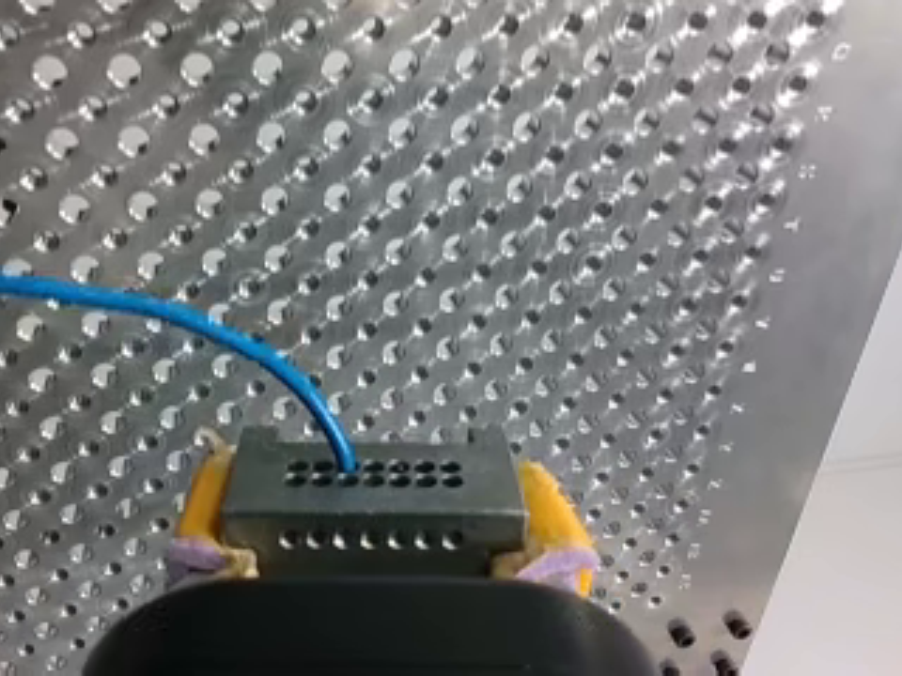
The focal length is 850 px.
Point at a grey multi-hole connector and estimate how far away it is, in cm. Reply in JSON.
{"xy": [412, 516], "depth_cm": 11.4}
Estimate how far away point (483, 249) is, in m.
0.29
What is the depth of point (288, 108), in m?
0.25
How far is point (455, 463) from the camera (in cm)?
12.3
